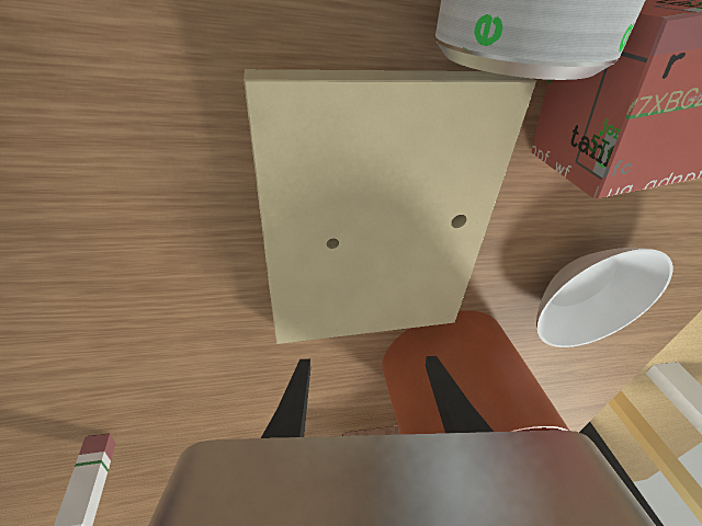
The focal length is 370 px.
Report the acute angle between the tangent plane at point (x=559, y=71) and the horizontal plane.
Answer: 45 degrees.
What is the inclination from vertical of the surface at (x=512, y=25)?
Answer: 51 degrees.
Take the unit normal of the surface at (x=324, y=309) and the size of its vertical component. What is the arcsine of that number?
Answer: 90 degrees.
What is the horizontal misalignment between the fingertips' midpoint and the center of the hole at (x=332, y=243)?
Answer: 1.1 inches.
